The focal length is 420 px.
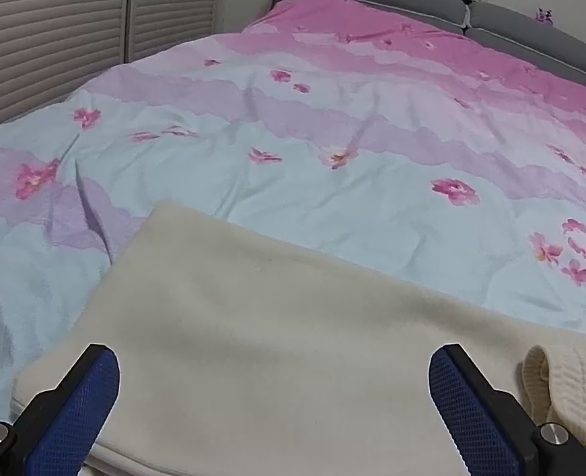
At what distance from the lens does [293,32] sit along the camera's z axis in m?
1.285

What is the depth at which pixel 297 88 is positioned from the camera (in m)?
0.738

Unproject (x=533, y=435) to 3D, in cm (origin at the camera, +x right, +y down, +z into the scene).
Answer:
(5.1, 4.2, 7.0)

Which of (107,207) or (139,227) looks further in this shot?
(107,207)

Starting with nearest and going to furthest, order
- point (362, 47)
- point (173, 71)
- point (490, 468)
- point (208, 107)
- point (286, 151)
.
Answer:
1. point (490, 468)
2. point (286, 151)
3. point (208, 107)
4. point (173, 71)
5. point (362, 47)

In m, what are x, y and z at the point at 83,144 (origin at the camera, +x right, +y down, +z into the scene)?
(-0.284, -0.128, 0.505)

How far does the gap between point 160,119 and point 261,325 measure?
434 mm

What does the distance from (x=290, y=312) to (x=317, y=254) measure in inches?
2.73

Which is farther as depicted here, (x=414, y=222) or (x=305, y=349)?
(x=414, y=222)

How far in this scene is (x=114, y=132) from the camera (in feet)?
1.838

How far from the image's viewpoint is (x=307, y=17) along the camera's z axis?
1406 millimetres

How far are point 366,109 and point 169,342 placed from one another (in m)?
0.564

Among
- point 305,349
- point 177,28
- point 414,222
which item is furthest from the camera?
point 177,28

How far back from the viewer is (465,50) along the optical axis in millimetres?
1403

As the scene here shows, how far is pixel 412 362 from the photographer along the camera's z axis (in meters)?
0.298

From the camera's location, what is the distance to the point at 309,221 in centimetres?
43.6

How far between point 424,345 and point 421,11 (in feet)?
6.232

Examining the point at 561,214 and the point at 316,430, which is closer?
the point at 316,430

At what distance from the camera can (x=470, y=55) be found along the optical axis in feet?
4.509

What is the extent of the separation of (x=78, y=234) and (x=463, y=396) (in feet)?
1.174

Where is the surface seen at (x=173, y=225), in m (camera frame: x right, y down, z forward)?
(-0.104, -0.011, 0.355)

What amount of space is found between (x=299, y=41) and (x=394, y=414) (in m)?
1.204

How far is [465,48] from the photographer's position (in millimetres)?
1421
